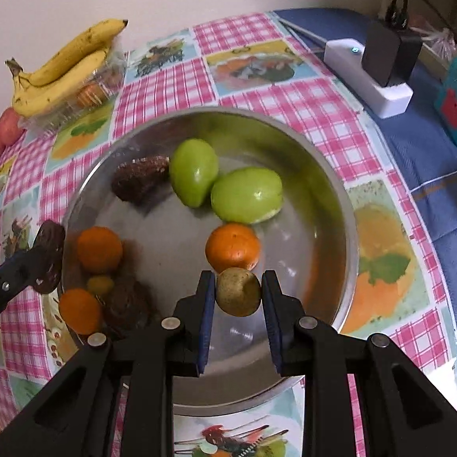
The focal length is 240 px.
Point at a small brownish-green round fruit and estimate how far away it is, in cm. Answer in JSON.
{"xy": [239, 292], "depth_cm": 11.5}
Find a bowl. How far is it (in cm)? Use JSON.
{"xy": [338, 189], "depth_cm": 15.0}
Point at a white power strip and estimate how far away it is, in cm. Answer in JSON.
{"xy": [386, 98], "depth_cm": 18.6}
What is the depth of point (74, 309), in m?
0.133
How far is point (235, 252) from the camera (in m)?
0.151
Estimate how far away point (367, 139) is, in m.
0.193
